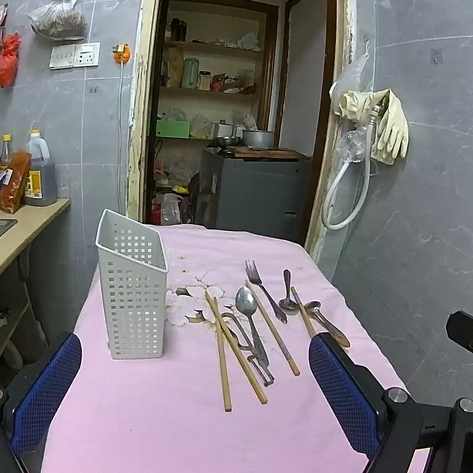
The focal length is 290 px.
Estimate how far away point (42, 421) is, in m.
0.069
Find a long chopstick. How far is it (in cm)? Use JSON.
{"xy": [294, 368], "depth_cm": 35.9}
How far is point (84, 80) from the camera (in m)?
0.756
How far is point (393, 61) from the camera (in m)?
0.644
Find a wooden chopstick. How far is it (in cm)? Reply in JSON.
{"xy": [219, 332], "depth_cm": 41.8}
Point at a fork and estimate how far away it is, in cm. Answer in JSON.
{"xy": [253, 275], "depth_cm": 57.8}
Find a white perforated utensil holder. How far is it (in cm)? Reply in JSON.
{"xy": [133, 269], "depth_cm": 29.3}
